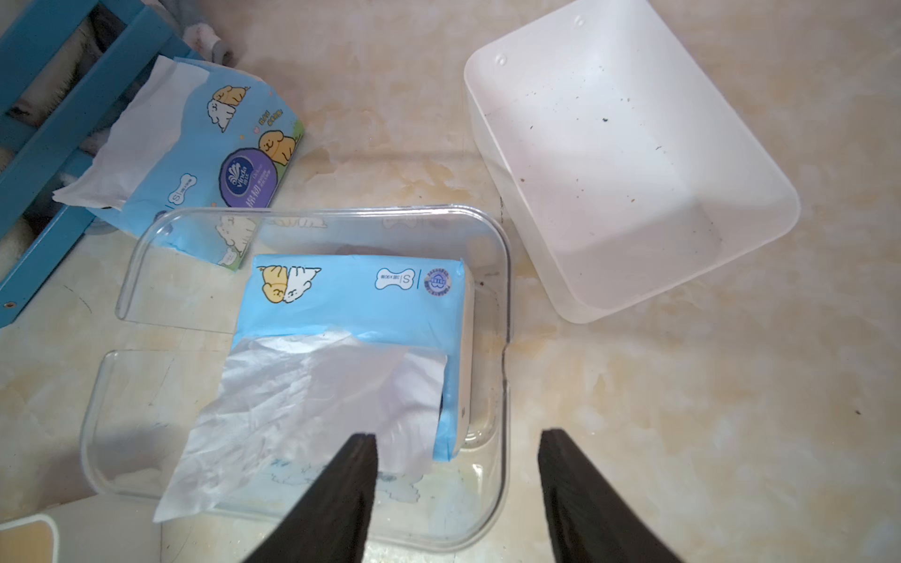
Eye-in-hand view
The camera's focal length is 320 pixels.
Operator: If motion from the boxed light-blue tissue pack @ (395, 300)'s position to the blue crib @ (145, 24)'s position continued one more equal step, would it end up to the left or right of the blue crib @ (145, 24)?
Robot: Left.
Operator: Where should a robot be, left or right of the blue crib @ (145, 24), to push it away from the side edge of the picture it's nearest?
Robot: Left.
